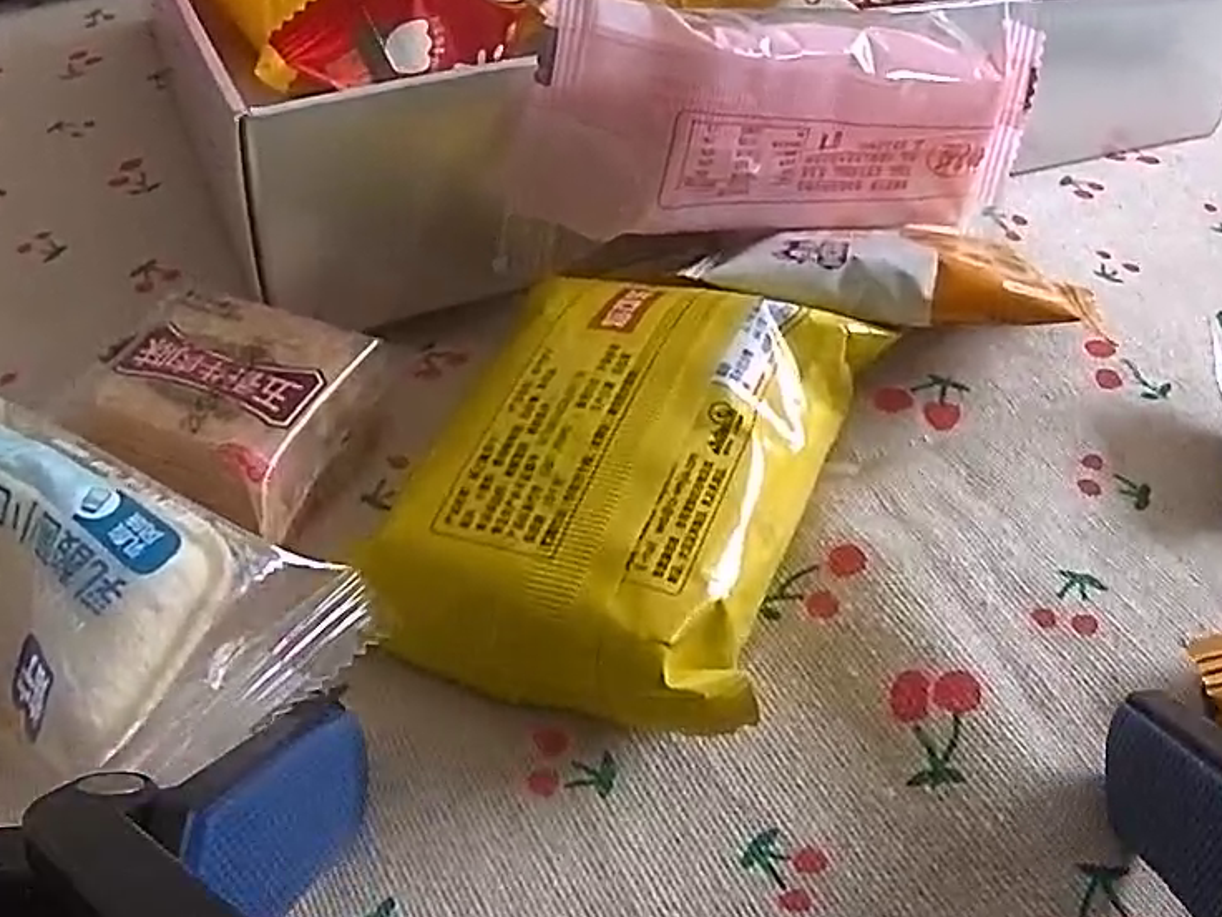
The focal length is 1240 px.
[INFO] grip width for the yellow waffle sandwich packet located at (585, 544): 5.1 cm
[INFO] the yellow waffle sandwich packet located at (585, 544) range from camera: 15.8 cm
